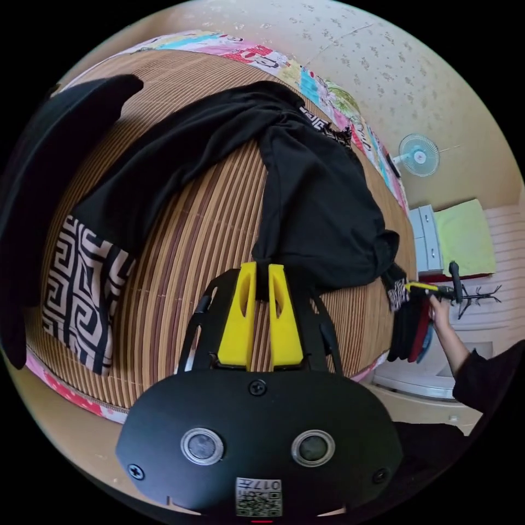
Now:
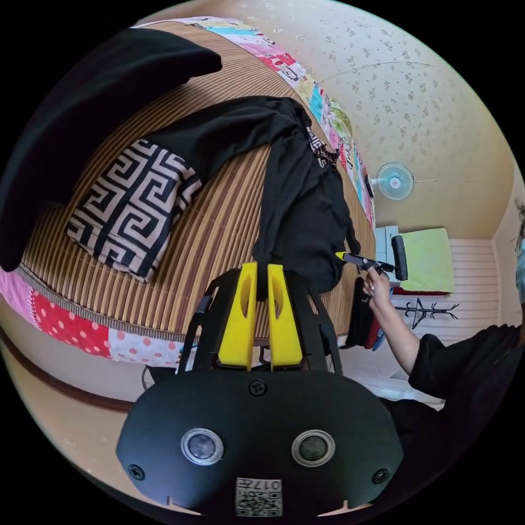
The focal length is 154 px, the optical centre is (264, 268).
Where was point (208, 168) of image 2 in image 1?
[137, 222]
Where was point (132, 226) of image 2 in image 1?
[80, 322]
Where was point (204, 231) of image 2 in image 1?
[152, 310]
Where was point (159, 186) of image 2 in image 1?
[84, 275]
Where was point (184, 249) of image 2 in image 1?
[134, 336]
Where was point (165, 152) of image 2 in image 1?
[82, 227]
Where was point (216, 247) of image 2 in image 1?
[173, 327]
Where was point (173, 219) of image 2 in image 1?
[110, 309]
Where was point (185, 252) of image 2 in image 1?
[136, 340]
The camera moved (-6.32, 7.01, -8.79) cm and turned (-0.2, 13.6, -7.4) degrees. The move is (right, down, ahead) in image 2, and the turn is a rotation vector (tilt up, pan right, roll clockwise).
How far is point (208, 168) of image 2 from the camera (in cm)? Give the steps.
In image 1: (137, 222)
Lens distortion: too large to triangulate
Depth by eye ~ 17.0 cm
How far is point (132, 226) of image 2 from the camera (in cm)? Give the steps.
In image 1: (80, 322)
Lens distortion: too large to triangulate
Depth by eye ~ 11.4 cm
